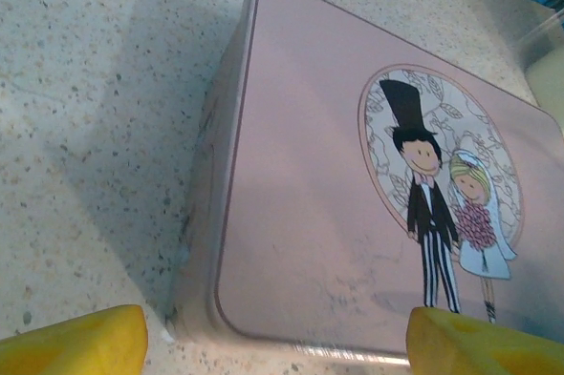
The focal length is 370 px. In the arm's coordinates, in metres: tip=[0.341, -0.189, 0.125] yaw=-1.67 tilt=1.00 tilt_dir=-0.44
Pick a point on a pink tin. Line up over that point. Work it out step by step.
Pink tin: pixel (373, 183)
Going straight down, the gripper lands at: (232, 334)
Error right in the picture ≈ 0.063 m
Error up in the picture ≈ 0.066 m
Picture right, in the arm's axes = (cos(yaw), sin(yaw)) = (cos(-1.67), sin(-1.67)) = (-0.099, -0.995)
Picture up, in the arm's axes = (-sin(yaw), cos(yaw)) = (0.995, -0.099)
Move = error right * picture right + error up * picture up = 0.063 * (-0.099, -0.995) + 0.066 * (0.995, -0.099) = (0.059, -0.069) m
New position = tip + move = (0.341, -0.189) + (0.059, -0.069) = (0.400, -0.258) m
Distance to move = sqrt(0.059^2 + (-0.069)^2) = 0.091 m
Lined up already (within 0.02 m)? 0.091 >= 0.02, so no
